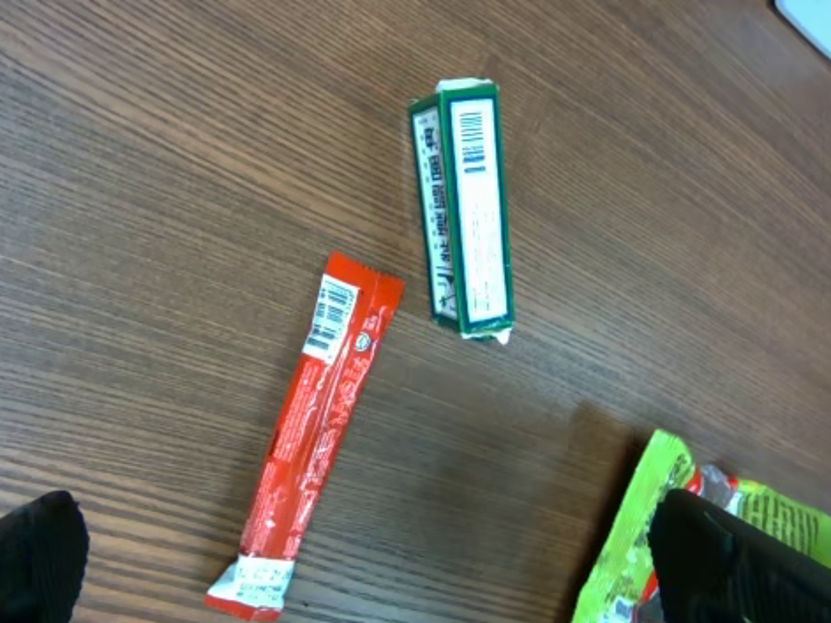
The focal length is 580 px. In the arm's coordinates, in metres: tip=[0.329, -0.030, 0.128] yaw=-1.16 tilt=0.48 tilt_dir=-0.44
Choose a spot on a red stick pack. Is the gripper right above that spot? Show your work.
Red stick pack: pixel (360, 292)
Where the gripper would land: (239, 353)
Gap right in the picture ≈ 0.049 m
Gap up in the picture ≈ 0.023 m
Picture right, in the arm's axes = (cos(yaw), sin(yaw)) = (cos(-1.16), sin(-1.16)) = (0.399, -0.917)
Picture up, in the arm's axes = (-sin(yaw), cos(yaw)) = (0.917, 0.399)
Move = gap right · picture right + gap up · picture up = 0.049 · (0.399, -0.917) + 0.023 · (0.917, 0.399) = (0.041, -0.036) m
New position = tip + move = (0.329, -0.030) + (0.041, -0.036) = (0.370, -0.066) m
Length of the move = √(0.041² + (-0.036)²) = 0.055 m
Lined up (within 0.02 m)? 0.055 ≥ 0.02, so no
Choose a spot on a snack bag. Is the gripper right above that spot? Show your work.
Snack bag: pixel (620, 600)
Where the gripper would land: (239, 353)
Gap right in the picture ≈ 0.199 m
Gap up in the picture ≈ -0.149 m
Picture right, in the arm's axes = (cos(yaw), sin(yaw)) = (cos(-1.16), sin(-1.16)) = (0.399, -0.917)
Picture up, in the arm's axes = (-sin(yaw), cos(yaw)) = (0.917, 0.399)
Move = gap right · picture right + gap up · picture up = 0.199 · (0.399, -0.917) + (-0.149) · (0.917, 0.399) = (-0.057, -0.242) m
New position = tip + move = (0.329, -0.030) + (-0.057, -0.242) = (0.272, -0.272) m
Length of the move = √((-0.057)² + (-0.242)²) = 0.249 m
Lined up (within 0.02 m)? 0.249 ≥ 0.02, so no
